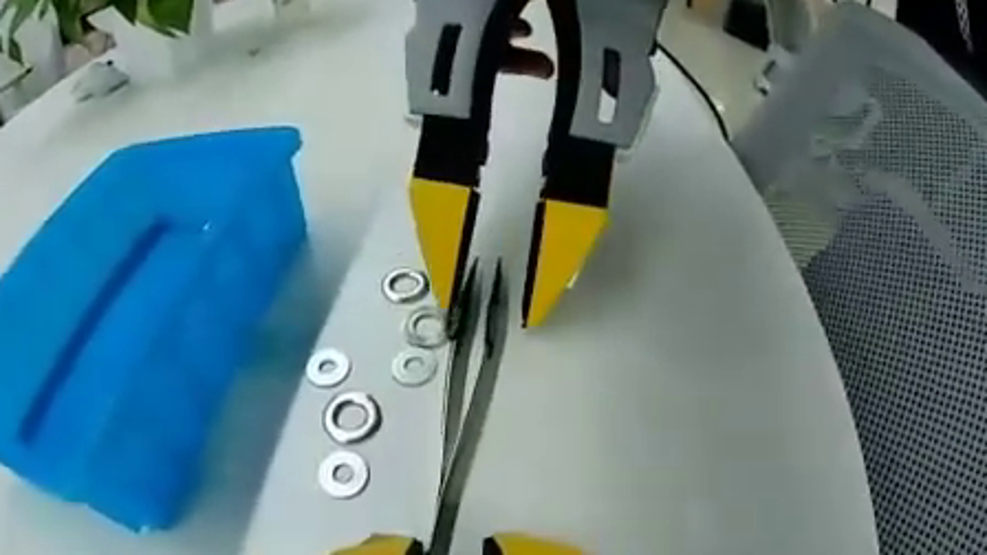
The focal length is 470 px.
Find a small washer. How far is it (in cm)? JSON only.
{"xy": [344, 434], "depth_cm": 14.8}
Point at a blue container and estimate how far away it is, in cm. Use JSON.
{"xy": [91, 371], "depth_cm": 16.3}
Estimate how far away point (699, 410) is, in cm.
14.8
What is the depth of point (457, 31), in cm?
13.3
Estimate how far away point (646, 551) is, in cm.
11.9
